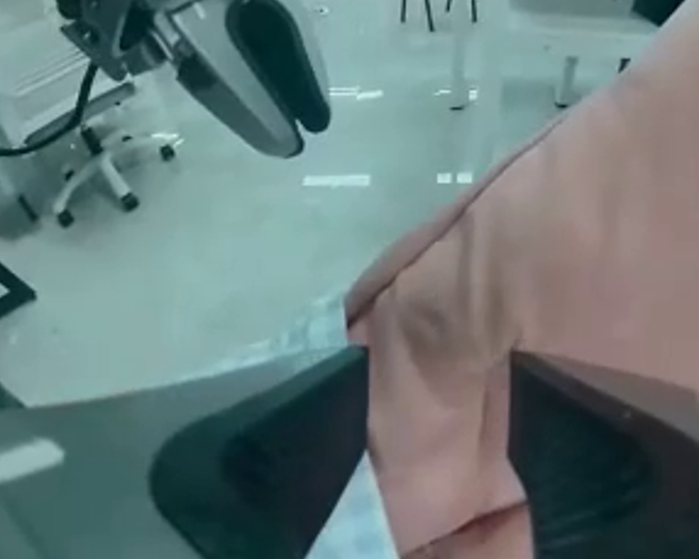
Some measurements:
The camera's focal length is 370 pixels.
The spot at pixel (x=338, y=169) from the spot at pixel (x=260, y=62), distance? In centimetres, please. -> 113.2 centimetres
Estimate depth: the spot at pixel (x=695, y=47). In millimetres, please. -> 87 millimetres
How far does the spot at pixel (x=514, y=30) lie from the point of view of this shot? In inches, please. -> 24.0 inches
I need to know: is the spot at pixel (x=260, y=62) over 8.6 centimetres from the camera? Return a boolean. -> true
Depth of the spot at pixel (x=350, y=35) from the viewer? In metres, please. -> 2.148 metres
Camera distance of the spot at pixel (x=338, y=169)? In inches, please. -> 51.8 inches
